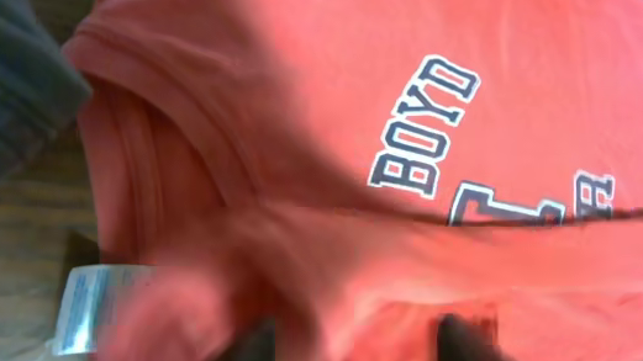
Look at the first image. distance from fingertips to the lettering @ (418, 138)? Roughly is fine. The straight-line distance between the gripper tips and the lettering @ (418, 138) is 16 centimetres.
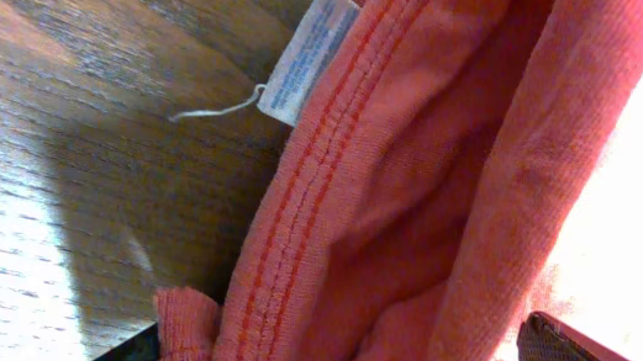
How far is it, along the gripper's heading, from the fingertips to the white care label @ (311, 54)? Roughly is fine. Moving straight along its axis, the tool tip reaches the level of the white care label @ (311, 54) after 3 centimetres.
